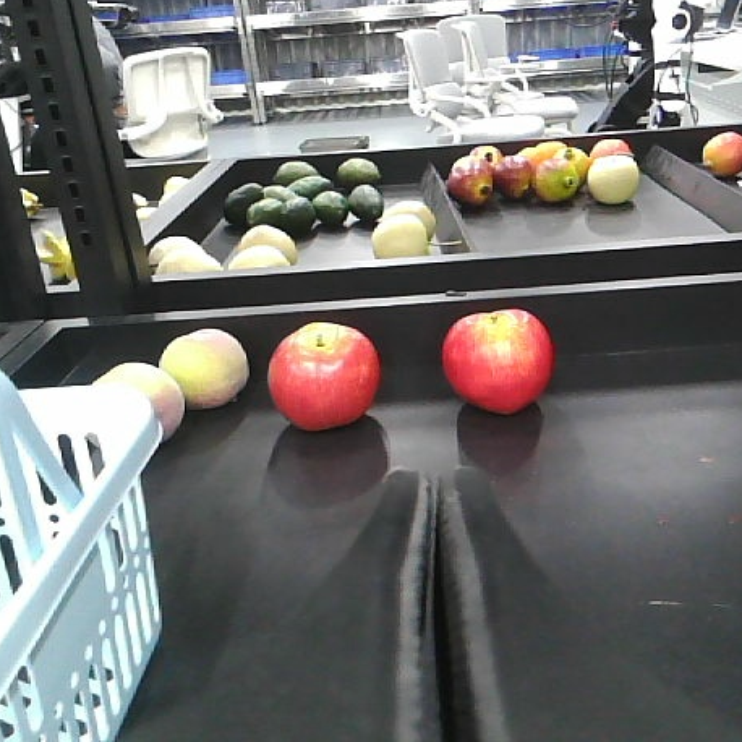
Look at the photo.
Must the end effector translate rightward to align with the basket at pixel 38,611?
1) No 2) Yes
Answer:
1
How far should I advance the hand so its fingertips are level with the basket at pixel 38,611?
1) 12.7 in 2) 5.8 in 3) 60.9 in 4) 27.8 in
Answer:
2
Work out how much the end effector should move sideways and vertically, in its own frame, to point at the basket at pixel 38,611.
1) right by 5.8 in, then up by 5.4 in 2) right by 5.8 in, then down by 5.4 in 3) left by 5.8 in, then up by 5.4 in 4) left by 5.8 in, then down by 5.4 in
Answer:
4
